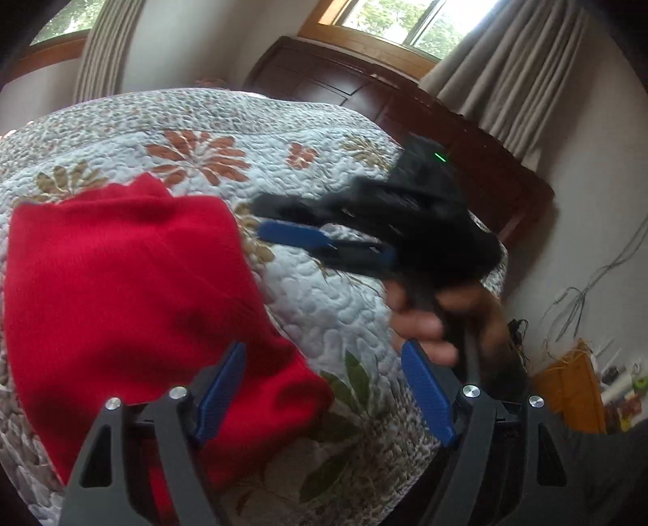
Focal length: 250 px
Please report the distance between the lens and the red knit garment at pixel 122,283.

0.122 meters

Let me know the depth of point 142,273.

0.133 meters

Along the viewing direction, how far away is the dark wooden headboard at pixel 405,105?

0.879 meters

